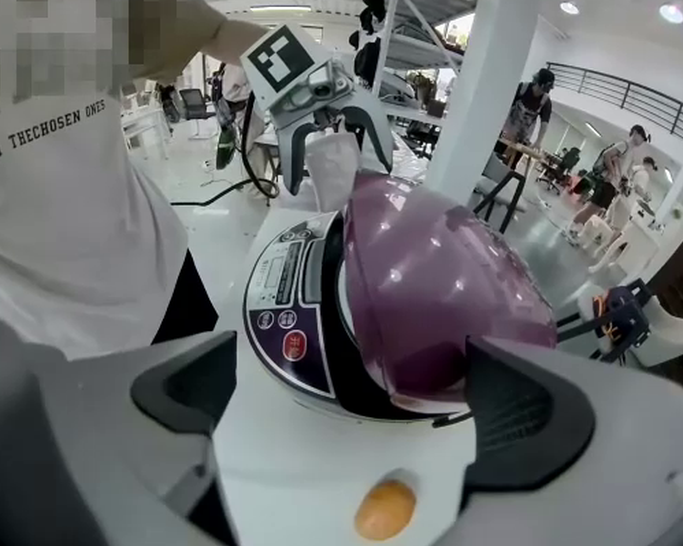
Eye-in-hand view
Tell me the distance between the camera and the spot at pixel (497, 170). (in centimetres) Roughly is fine.

92 centimetres.

How far from the spot at pixel (357, 103) is the spot at pixel (226, 282)? (in centimetres) Roughly is fine.

142 centimetres.

More than 300 centimetres between the camera and the spot at pixel (236, 173)?

No.

